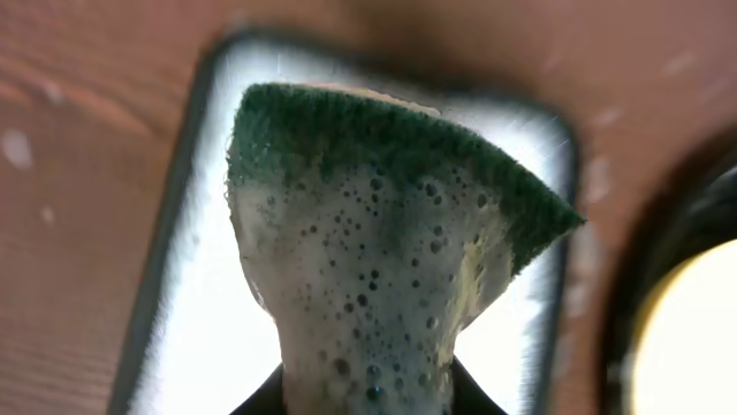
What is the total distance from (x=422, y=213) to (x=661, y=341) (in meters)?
0.228

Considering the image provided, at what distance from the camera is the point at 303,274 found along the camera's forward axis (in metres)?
0.067

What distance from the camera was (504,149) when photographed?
187 millimetres

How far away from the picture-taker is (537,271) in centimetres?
18.0

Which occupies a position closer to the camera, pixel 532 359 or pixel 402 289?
pixel 402 289

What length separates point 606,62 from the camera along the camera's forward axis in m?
0.235

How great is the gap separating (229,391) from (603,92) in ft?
0.882

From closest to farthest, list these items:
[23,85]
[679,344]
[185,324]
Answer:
[185,324], [23,85], [679,344]

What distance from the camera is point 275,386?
61 mm

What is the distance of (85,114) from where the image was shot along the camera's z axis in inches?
7.47

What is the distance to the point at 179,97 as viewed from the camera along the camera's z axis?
19.7cm

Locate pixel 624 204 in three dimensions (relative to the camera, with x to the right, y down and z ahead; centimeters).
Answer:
(15.6, -0.2, 22.8)

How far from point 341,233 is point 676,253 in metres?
0.239

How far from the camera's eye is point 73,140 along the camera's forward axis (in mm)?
188

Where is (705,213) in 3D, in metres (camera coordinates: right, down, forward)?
(0.206, 0.003, 0.228)

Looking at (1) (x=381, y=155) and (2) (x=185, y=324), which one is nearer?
(1) (x=381, y=155)

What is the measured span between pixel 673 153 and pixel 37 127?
0.365m

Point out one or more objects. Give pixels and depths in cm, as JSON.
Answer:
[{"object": "sponge", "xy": [380, 231], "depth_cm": 6.6}]
